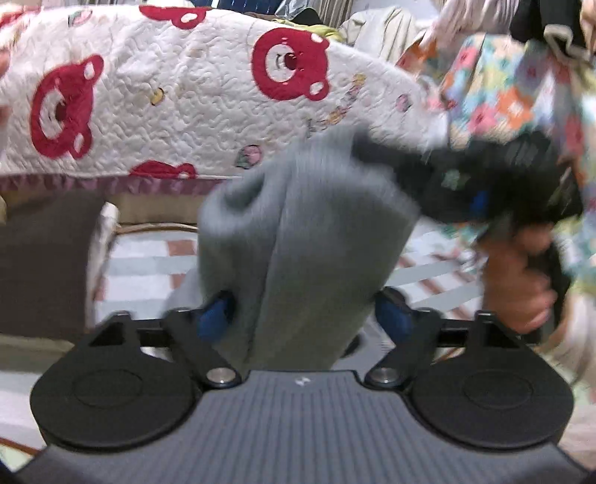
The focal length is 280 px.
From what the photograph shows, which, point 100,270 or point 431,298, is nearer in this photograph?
point 100,270

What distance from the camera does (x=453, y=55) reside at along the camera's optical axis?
40.19 inches

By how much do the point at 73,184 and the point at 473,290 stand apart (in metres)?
1.190

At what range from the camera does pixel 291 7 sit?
1.823 metres

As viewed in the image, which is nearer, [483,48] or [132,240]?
[132,240]

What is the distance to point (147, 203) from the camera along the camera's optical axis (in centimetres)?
63.6

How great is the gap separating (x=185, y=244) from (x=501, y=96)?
1.264 metres

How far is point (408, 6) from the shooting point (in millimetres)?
1429

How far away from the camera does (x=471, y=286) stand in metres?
0.795

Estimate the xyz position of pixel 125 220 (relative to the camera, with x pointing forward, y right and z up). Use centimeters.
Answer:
(62.7, -45.9, 2.7)

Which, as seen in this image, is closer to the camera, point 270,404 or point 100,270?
point 270,404

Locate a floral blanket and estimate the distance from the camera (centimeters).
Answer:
[503, 97], 80.5 centimeters

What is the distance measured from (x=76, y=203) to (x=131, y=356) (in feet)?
1.614

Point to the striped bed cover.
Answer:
(149,261)

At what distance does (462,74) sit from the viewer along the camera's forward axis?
93.3 centimetres

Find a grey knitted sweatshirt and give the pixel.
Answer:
(306, 231)

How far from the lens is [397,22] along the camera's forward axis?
1.227 m

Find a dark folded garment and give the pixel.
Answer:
[41,261]

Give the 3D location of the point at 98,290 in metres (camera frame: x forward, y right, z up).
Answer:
(0.414, -0.380, -0.114)

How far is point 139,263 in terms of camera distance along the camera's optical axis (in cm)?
52.2

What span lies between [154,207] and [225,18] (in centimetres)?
52.2
